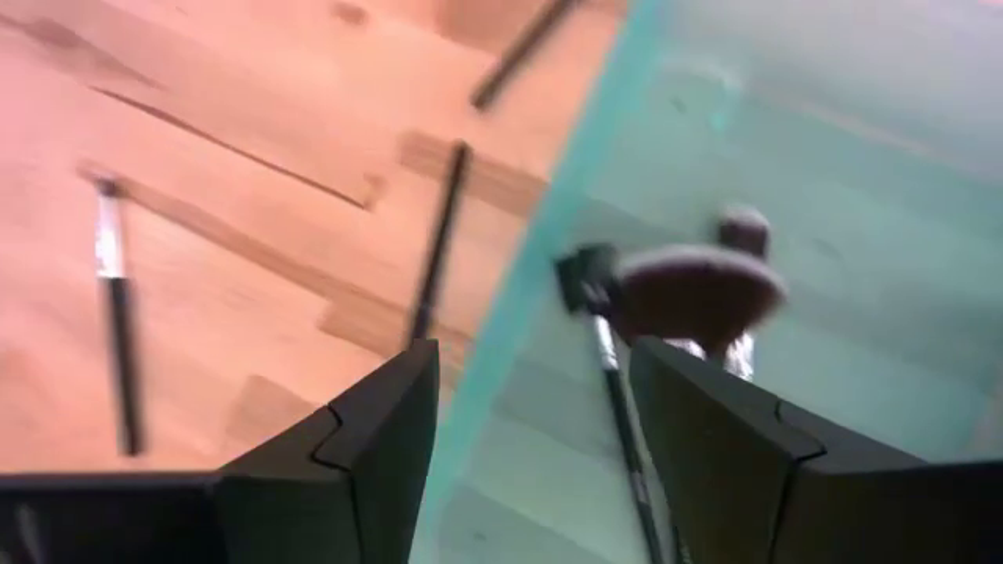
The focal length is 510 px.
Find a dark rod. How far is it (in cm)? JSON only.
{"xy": [530, 38], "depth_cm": 22.8}
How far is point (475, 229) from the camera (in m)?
0.223
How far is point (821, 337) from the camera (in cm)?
19.8
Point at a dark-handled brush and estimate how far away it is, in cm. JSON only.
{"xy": [110, 227], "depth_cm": 24.9}
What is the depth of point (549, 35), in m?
0.228
